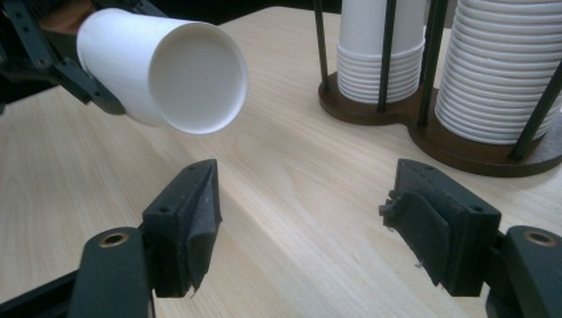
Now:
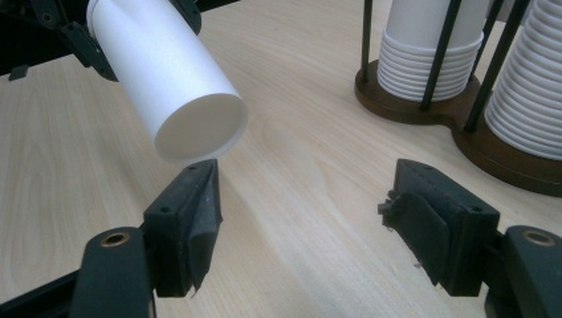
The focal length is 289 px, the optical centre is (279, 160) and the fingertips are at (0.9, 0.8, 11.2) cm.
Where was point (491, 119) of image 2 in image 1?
[439, 114]
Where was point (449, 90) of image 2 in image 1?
[402, 92]
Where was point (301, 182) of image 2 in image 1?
[270, 187]
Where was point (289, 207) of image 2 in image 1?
[258, 210]
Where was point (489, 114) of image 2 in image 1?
[438, 109]
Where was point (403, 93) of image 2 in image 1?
[361, 98]
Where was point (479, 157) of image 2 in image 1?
[432, 148]
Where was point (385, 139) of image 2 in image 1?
[348, 141]
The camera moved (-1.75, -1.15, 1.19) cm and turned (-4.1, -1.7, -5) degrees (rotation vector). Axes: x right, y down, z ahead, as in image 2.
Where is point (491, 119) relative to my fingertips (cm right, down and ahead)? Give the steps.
Match in image 1: (439, 114)
Lens distortion: small
Without the rotation = (439, 114) rotated by (4.1, 1.7, 5) degrees = (457, 107)
Disparity in x = 457 - 491 = -34 px
Pixels from centre = 457 - 279 = 178 px
Depth = (focal length * move right - pixels from centre * move ahead) / disparity = (289 * (-1.75) - 178 * 1.19) / (-34) = (-505.75 - 211.82) / (-34) = -717.57 / (-34) = 21.1 cm
Right of the camera = (x - centre x) * depth / focal length = (491 - 279) * 21.1 / 289 = 15.5 cm
Down from the camera = (y - centre y) * depth / focal length = (119 - 160) * 21.1 / 289 = -3.0 cm
From the fingertips = (right, down, depth) - fingertips = (15.5, -3.0, 21.1) - (0.9, 0.8, 11.2) = (14.6, -3.8, 9.9) cm
Between the fingers? no
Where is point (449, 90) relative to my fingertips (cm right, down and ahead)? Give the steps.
Match in image 1: (402, 92)
Lens distortion: small
Without the rotation = (402, 92) rotated by (4.1, 1.7, 5) degrees = (421, 81)
Disparity in x = 421 - 449 = -28 px
Pixels from centre = 421 - 279 = 142 px
Depth = (focal length * move right - pixels from centre * move ahead) / disparity = (289 * (-1.75) - 142 * 1.19) / (-28) = (-505.75 - 168.98) / (-28) = -674.73 / (-28) = 24.1 cm
Right of the camera = (x - centre x) * depth / focal length = (449 - 279) * 24.1 / 289 = 14.2 cm
Down from the camera = (y - centre y) * depth / focal length = (90 - 160) * 24.1 / 289 = -5.8 cm
From the fingertips = (right, down, depth) - fingertips = (14.2, -5.8, 24.1) - (0.9, 0.8, 11.2) = (13.3, -6.6, 12.9) cm
Between the fingers? no
